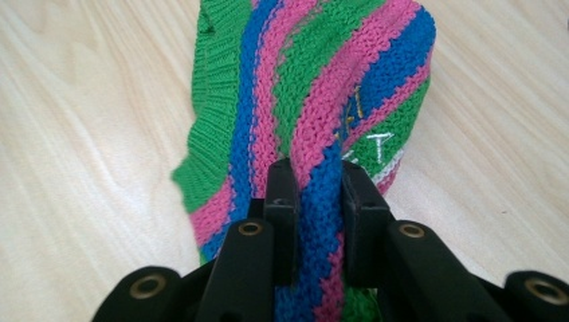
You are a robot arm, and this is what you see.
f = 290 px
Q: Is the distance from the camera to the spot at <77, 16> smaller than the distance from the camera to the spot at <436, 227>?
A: No.
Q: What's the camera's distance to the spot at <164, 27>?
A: 17.7 centimeters.
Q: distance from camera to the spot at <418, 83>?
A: 11.9 centimeters.
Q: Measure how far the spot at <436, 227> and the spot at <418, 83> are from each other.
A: 7.6 centimeters.
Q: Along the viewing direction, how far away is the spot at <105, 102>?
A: 16.7 centimeters.
